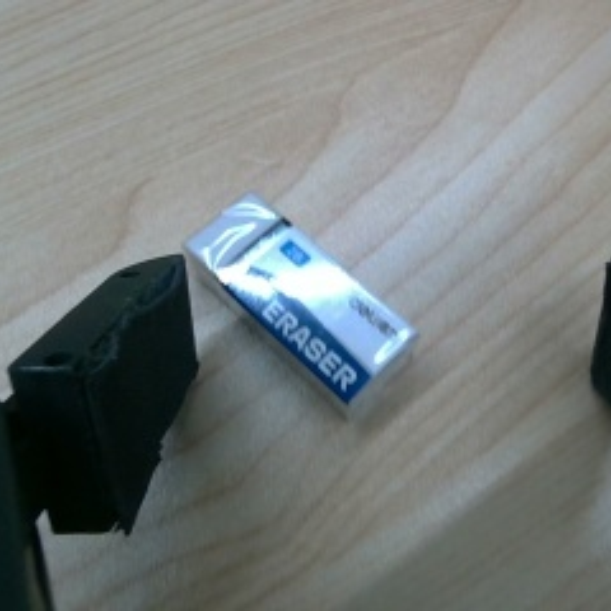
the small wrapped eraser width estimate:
17 mm
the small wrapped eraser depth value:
93 mm
